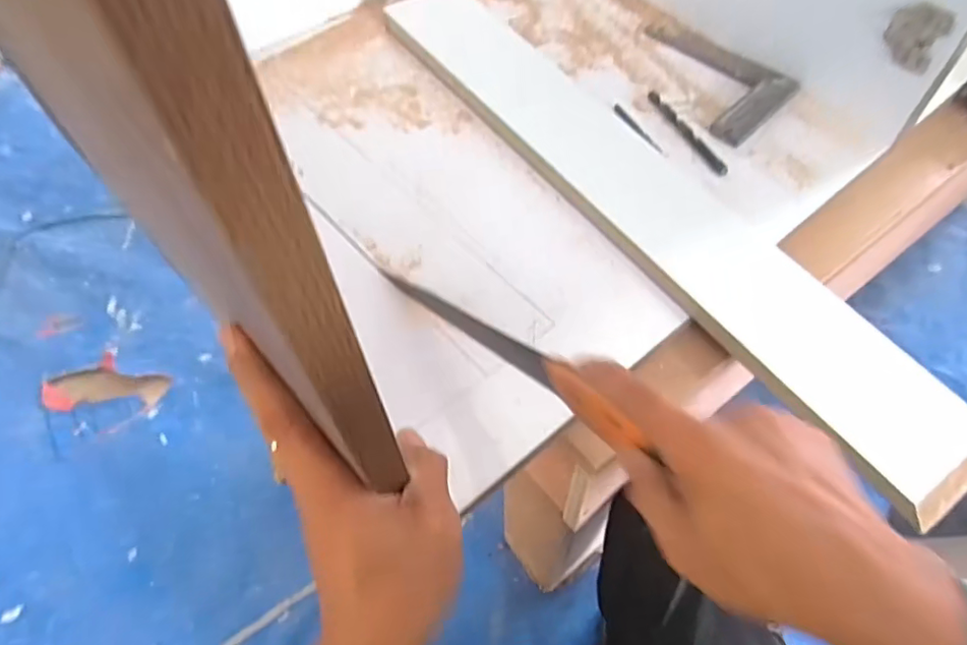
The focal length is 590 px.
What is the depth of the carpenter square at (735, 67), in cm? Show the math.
Edge pixels: (644, 28), (792, 96)
Real size ~ 17.2 cm
Size in the image = sqrt((792 - 644)**2 + (96 - 28)**2) = 163 px
Distance from the camera = focal length * real size / size in the image = 590 * 17.2 / 163 = 62.3 cm
